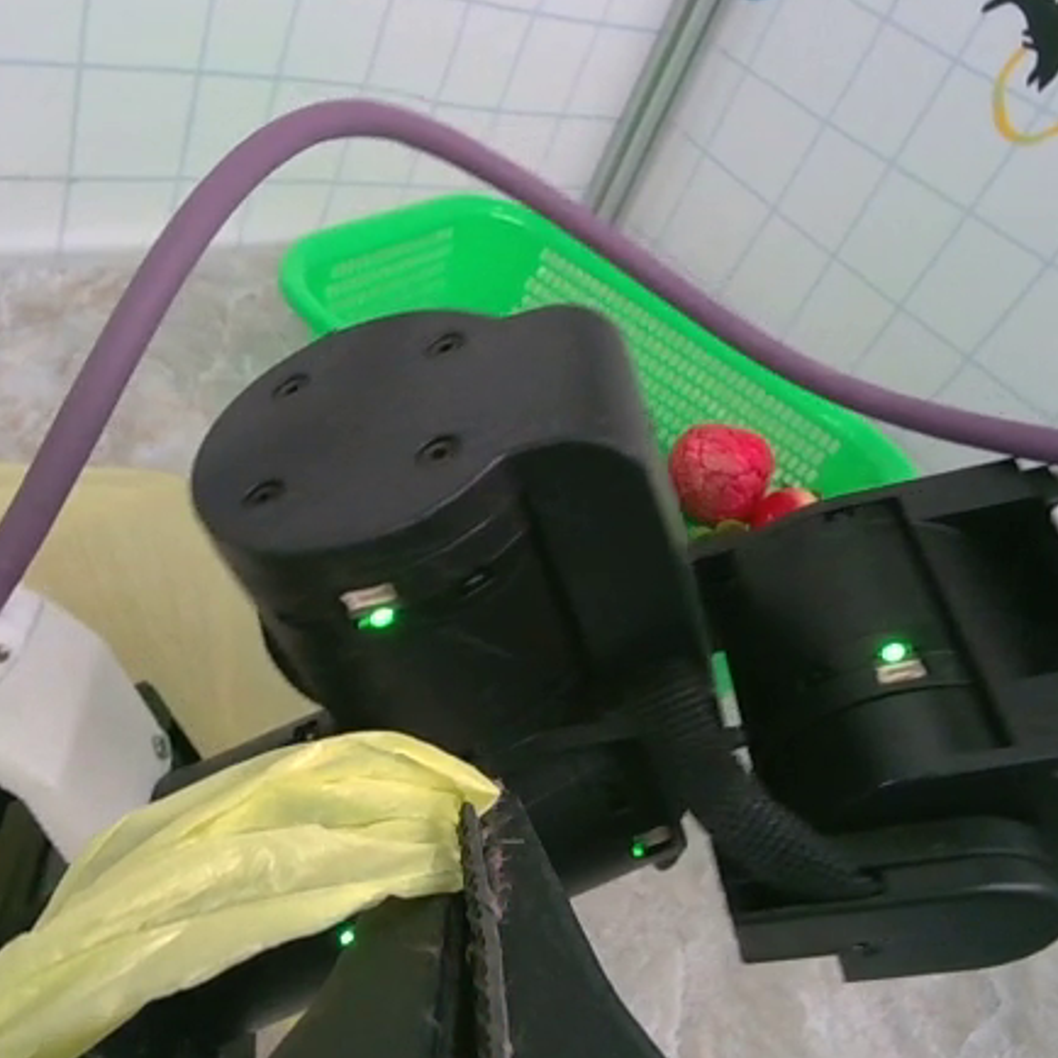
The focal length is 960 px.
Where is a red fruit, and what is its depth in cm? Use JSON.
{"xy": [722, 464], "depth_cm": 60.3}
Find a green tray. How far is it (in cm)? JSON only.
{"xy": [479, 254], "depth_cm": 68.8}
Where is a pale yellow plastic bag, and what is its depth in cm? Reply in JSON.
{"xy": [288, 842], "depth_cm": 8.6}
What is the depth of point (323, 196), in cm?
76.6
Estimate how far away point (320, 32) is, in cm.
66.3
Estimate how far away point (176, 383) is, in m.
0.575
